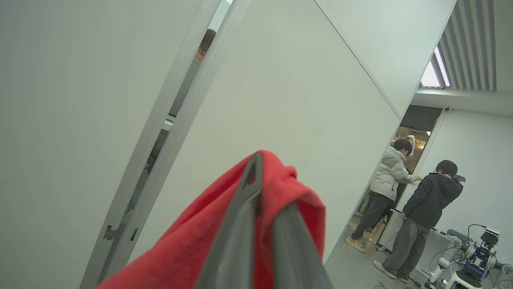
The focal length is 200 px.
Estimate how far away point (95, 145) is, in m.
0.38
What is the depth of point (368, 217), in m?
2.53
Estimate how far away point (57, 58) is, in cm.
30.9
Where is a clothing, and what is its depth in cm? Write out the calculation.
Location: (439, 190)
Edges: (415, 220), (449, 177)
Size in the image = √((449 - 415)² + (220 - 177)²) = 55 px
Physical size ≈ 58.3 cm
Distance from the camera = focal length × physical size / size in the image = 200 × 58.3 / 55 = 212.0 cm
